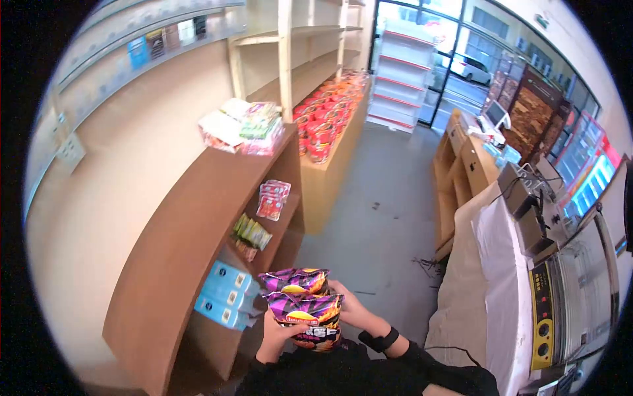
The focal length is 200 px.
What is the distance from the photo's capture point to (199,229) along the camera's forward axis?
0.493 meters

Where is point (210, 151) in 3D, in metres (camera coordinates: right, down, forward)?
(-0.500, -0.229, 0.712)

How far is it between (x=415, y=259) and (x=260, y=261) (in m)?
1.173

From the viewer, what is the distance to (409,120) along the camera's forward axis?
2534 mm

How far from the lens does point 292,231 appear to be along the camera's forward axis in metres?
1.361

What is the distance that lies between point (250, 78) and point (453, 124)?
5.616ft

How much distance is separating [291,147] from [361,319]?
81.1 cm

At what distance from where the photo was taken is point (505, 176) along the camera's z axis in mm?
752

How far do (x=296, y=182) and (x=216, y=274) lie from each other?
668 millimetres

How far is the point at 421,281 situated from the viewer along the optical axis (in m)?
1.416

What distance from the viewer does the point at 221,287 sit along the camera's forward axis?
0.724m

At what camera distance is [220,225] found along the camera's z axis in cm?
51.5

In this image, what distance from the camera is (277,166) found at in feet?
3.496

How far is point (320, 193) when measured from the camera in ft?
4.073

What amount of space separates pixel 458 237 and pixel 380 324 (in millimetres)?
1059

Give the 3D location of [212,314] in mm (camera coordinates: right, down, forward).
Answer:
(-493, 447, 646)

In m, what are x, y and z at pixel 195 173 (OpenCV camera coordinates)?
(-0.507, -0.123, 0.628)
